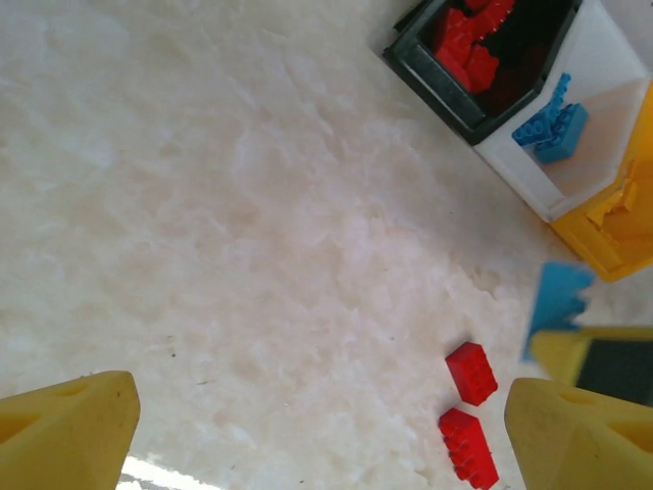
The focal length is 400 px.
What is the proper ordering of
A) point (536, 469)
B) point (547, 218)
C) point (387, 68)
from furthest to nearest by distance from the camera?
point (547, 218), point (387, 68), point (536, 469)

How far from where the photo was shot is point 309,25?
0.33m

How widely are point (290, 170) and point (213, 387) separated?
17.2 cm

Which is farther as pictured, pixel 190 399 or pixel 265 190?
pixel 265 190

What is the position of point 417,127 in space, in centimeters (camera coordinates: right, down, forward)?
(9.2, -11.4, 37.6)

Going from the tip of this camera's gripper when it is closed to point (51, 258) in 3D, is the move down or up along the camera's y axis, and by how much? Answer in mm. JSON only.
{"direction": "up", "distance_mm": 28}

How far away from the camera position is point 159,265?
273 mm

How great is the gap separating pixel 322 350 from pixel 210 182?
157 millimetres

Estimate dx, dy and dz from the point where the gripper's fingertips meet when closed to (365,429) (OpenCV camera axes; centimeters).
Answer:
(3.8, 11.8, 24.3)

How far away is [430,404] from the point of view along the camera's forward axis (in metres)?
0.37

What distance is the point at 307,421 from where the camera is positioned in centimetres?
31.4

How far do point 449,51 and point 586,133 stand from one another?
185 mm

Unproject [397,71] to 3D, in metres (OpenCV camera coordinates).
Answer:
(0.067, -0.151, 0.343)

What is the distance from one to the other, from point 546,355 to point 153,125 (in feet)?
0.94

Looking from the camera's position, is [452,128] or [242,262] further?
[452,128]

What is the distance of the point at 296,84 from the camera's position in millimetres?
324

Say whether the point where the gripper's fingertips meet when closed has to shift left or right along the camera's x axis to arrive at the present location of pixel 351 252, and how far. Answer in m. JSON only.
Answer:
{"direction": "right", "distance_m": 0.026}

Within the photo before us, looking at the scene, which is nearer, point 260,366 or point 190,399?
point 190,399

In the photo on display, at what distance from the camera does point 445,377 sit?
1.234 feet

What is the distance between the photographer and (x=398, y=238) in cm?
36.0

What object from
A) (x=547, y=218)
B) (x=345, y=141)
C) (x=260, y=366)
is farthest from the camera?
(x=547, y=218)

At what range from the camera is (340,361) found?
1.080 feet

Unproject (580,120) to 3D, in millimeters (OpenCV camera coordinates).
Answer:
(281, -138, 429)

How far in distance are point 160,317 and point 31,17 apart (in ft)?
0.67

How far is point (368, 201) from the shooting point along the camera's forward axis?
34.8 cm

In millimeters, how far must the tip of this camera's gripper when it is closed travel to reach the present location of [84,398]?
49

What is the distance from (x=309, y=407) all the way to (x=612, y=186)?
1.135ft
